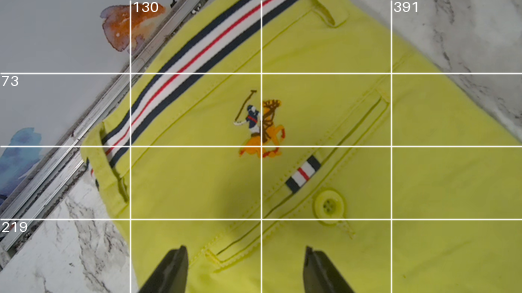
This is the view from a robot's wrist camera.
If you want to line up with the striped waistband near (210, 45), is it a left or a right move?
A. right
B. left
B
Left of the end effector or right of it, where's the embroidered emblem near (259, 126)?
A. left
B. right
B
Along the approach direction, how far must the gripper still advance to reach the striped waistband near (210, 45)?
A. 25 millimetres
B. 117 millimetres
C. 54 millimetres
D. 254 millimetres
B
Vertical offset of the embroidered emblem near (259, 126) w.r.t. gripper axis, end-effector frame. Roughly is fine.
up by 12 millimetres
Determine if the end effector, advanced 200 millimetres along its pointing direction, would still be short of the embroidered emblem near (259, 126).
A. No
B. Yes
A
